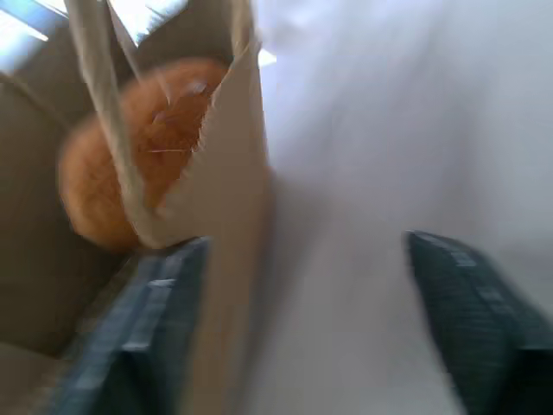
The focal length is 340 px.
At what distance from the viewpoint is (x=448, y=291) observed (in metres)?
0.077

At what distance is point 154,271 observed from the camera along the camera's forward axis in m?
0.073

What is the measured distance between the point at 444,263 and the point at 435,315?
0.043 feet

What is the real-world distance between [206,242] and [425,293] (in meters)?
0.060

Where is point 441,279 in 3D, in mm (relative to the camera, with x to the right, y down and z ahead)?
(40, 17, 81)

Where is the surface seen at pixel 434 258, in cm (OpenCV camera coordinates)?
(4.1, 1.3, 8.6)

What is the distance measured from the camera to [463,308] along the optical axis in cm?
7.1

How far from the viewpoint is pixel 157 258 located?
0.078 metres

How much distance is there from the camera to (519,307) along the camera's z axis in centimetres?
6.3

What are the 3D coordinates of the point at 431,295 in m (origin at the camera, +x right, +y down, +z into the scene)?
(0.041, 0.022, 0.086)

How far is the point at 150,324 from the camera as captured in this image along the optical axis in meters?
0.060

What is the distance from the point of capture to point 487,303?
65 mm

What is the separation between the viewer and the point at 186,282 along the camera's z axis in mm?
76

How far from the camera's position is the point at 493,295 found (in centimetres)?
6.6
